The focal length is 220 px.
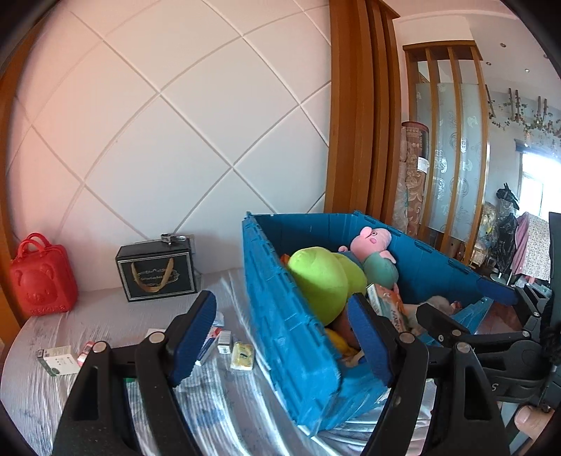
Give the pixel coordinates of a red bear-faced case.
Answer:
(42, 276)

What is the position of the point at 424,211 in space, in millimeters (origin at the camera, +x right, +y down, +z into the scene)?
(1061, -185, 1309)

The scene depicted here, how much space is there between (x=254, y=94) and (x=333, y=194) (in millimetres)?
545

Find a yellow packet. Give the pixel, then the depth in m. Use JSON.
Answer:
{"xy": [242, 355], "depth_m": 0.462}

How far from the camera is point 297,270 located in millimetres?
316

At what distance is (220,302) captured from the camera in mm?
688

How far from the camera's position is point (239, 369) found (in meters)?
0.442

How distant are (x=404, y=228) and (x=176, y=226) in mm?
1225

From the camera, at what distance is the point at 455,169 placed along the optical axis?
40.98 inches

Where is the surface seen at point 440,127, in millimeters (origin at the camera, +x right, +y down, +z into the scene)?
(1175, -798, 1090)

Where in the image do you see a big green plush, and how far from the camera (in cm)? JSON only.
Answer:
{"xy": [323, 276], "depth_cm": 30.7}

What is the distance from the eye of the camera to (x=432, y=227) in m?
1.331

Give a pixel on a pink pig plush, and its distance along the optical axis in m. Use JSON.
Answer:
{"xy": [375, 241], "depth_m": 0.518}

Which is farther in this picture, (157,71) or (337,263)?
(157,71)

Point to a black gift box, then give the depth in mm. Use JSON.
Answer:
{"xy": [156, 275], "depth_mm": 633}

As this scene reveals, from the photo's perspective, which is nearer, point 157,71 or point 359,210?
point 157,71

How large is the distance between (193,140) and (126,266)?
1.622ft

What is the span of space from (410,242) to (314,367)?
1.477 feet

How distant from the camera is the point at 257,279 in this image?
41.9cm

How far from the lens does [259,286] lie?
0.401 m

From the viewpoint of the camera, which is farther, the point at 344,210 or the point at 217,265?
the point at 344,210

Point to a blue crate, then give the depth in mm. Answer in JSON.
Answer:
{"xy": [280, 326], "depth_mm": 260}

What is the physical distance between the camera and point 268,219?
669 millimetres
